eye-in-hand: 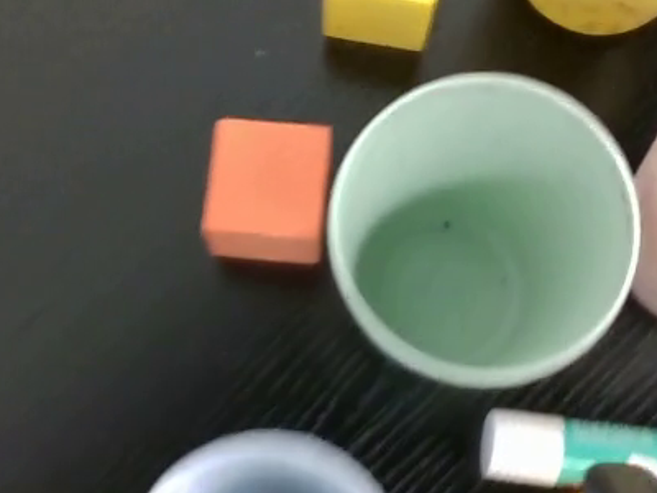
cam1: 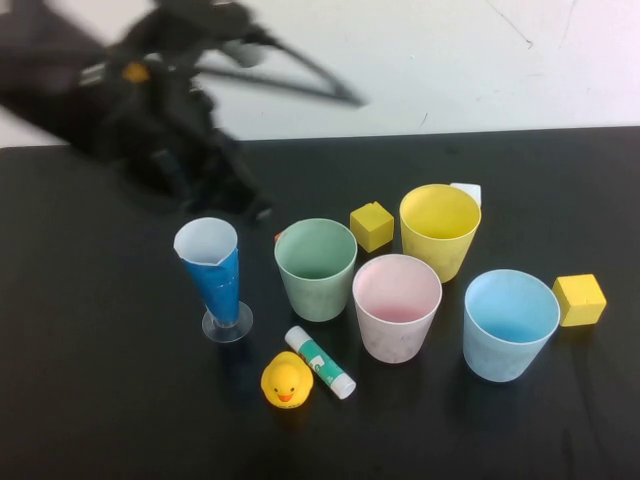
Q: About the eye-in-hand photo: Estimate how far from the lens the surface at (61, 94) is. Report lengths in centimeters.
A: 36.6 cm.
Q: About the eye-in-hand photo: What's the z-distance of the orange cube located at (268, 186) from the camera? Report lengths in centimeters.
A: 30.1 cm.
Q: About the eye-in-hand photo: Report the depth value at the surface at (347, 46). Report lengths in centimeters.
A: 36.5 cm.
